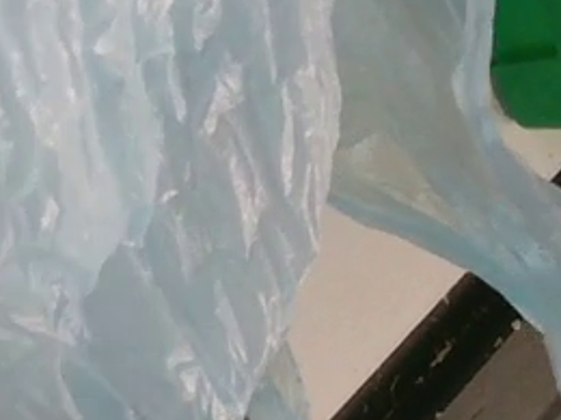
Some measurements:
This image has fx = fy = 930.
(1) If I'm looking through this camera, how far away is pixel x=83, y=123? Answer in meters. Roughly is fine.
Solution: The camera is separated from pixel x=83, y=123 by 0.10 m.
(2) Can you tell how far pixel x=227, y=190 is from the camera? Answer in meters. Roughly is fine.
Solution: Pixel x=227, y=190 is at a depth of 0.10 m.
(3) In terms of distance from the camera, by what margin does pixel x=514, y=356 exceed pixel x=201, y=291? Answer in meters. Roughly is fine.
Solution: How much farther pixel x=514, y=356 is than pixel x=201, y=291 from the camera: 0.30 m.
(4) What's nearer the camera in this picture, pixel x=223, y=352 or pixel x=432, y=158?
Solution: Of pixel x=223, y=352 and pixel x=432, y=158, the one in front from the camera's view is pixel x=223, y=352.
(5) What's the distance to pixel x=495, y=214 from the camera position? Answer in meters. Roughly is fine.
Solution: The photo places pixel x=495, y=214 at a depth of 0.15 m.
